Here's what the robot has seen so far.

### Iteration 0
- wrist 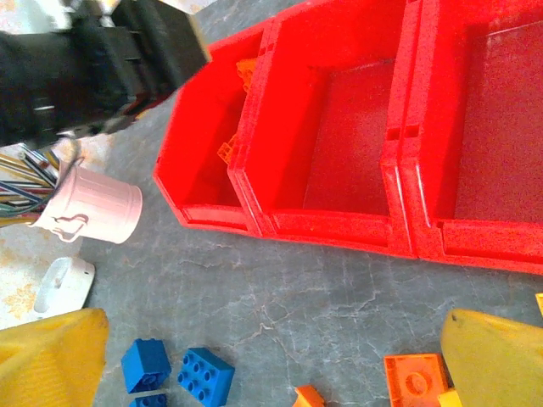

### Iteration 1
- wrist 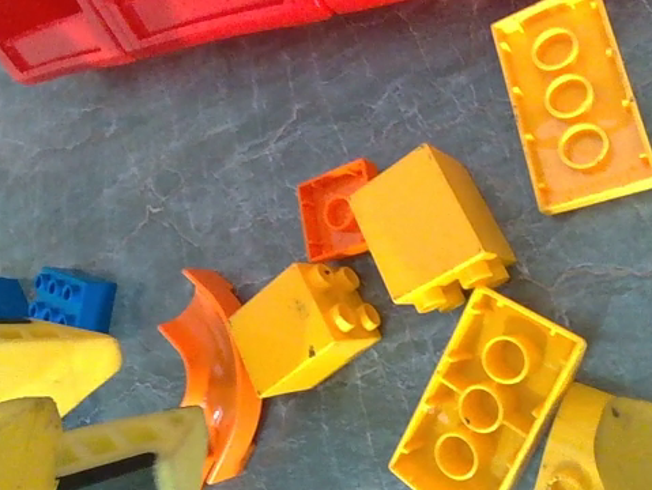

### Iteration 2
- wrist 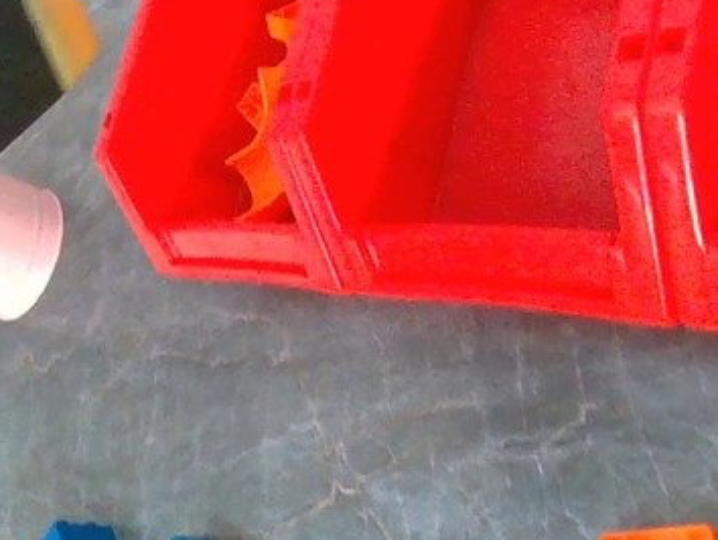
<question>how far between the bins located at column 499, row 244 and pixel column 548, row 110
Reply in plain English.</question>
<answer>The 3D distance between the bins located at column 499, row 244 and pixel column 548, row 110 comes to 3.1 inches.</answer>
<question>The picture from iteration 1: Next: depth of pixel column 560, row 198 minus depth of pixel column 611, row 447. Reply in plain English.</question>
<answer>Pixel column 560, row 198 sits deeper in the scene than pixel column 611, row 447, by 2.5 inches.</answer>
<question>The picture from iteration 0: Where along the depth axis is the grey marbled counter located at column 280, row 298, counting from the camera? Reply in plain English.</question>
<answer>The camera's distance to the grey marbled counter located at column 280, row 298 comes out to 11.1 inches.</answer>
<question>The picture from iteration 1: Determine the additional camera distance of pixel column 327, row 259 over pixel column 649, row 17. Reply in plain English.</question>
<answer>The distance from the camera to pixel column 327, row 259 minus the distance to pixel column 649, row 17 comes out to 1.8 inches.</answer>
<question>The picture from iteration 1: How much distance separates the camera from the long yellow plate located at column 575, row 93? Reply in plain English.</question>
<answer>In camera coordinates, the long yellow plate located at column 575, row 93 has a depth of 6.1 inches.</answer>
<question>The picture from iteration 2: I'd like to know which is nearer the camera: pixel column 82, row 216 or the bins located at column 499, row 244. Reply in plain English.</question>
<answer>Depth-wise, of pixel column 82, row 216 and the bins located at column 499, row 244, the nearer is the bins located at column 499, row 244.</answer>
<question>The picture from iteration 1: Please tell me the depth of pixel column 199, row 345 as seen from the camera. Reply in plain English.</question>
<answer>The distance between the lens and pixel column 199, row 345 is 9.1 inches.</answer>
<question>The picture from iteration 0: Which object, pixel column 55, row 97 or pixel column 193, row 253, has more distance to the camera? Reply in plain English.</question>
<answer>Between pixel column 55, row 97 and pixel column 193, row 253, the more distant from the lens is pixel column 193, row 253.</answer>
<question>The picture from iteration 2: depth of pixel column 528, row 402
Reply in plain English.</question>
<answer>Seen from the camera, pixel column 528, row 402 lies at a depth of 10.6 inches.</answer>
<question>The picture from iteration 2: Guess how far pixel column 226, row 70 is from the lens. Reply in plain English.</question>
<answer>From the lens, pixel column 226, row 70 is about 15.1 inches away.</answer>
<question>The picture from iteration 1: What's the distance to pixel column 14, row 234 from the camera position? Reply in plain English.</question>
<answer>Relative to the camera, pixel column 14, row 234 sits at a depth of 14.7 inches.</answer>
